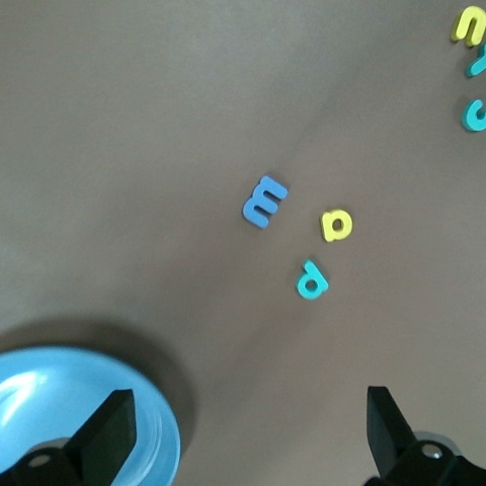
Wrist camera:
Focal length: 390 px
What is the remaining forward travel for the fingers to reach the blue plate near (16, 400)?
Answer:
That'd be 14.0cm.
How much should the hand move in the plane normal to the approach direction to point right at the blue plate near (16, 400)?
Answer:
Move the gripper 19.8cm left and 7.3cm down.
